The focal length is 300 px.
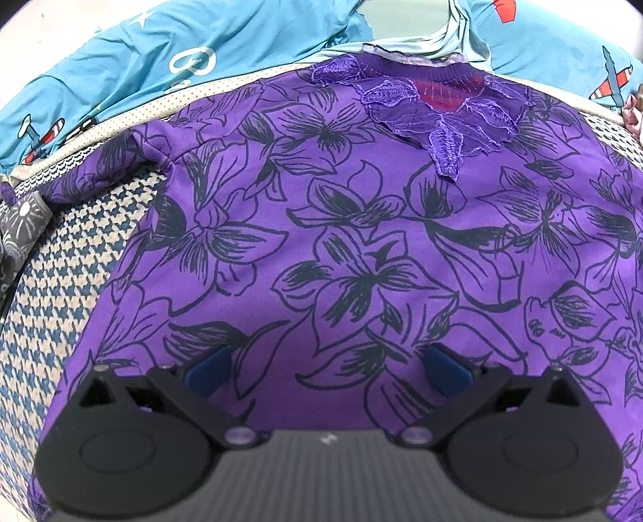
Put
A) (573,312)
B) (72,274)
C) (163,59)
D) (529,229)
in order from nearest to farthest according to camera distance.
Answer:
1. (573,312)
2. (529,229)
3. (72,274)
4. (163,59)

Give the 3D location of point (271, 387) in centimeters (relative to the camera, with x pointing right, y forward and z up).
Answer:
(-2.9, 14.3, -5.6)

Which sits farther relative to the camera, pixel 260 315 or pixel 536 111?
pixel 536 111

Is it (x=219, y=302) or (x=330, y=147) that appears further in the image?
(x=330, y=147)

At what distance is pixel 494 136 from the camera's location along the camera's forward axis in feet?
0.782

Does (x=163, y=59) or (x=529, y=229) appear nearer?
(x=529, y=229)

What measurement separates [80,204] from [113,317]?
0.647ft

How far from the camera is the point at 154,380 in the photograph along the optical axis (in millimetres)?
77

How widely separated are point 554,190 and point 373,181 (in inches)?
6.32

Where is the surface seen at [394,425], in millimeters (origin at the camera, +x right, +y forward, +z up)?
(31, 128, -71)

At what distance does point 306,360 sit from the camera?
148 mm

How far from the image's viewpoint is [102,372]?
73mm

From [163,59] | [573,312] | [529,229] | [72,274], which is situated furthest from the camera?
[163,59]

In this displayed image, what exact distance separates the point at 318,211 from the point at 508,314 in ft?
0.461

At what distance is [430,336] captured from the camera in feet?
0.497

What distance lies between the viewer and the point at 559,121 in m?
0.216

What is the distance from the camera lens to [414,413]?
131 mm

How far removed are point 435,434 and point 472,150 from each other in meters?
0.249

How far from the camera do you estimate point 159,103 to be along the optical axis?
325mm

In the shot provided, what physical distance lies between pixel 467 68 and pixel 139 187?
380 millimetres

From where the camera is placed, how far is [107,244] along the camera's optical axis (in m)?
0.218

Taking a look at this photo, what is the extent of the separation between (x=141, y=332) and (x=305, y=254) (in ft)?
0.390

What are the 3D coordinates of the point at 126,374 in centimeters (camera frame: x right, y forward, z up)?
(-12.5, 14.7, -6.0)
